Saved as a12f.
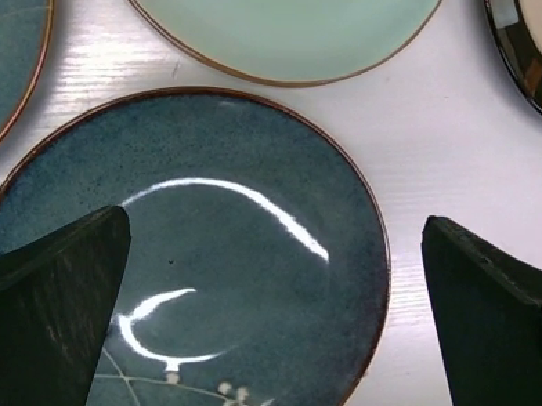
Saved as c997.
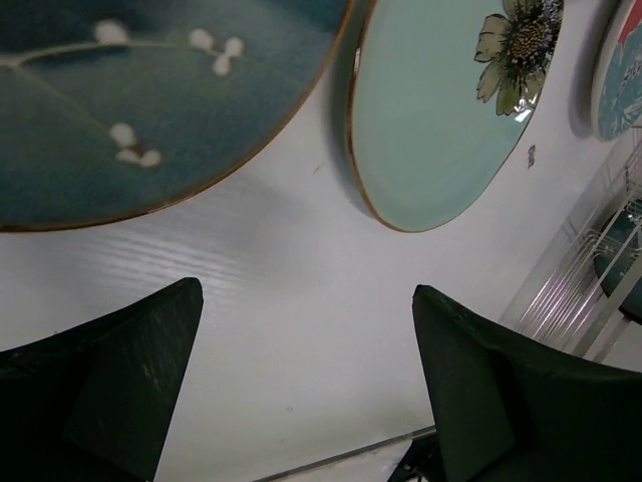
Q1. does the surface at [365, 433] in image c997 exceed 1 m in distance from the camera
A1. no

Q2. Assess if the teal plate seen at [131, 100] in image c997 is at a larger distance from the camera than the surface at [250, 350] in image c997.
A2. no

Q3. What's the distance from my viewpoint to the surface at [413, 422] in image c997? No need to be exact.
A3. Looks like 0.56 m.

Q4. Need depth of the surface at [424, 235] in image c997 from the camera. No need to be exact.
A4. Somewhere near 0.34 m.

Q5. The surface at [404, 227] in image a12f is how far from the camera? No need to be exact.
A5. The surface at [404, 227] in image a12f sits about 0.33 m away.

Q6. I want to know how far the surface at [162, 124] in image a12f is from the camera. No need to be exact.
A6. That's 0.26 m.

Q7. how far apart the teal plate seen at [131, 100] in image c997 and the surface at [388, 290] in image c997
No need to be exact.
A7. About 0.26 m.

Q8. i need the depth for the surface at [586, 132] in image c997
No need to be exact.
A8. 0.45 m from the camera.

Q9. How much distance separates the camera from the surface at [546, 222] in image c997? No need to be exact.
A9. That's 0.51 m.

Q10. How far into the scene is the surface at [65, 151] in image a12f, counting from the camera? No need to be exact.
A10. Roughly 0.25 m from the viewpoint.

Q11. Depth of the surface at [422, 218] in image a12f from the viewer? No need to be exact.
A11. Close to 0.33 m.

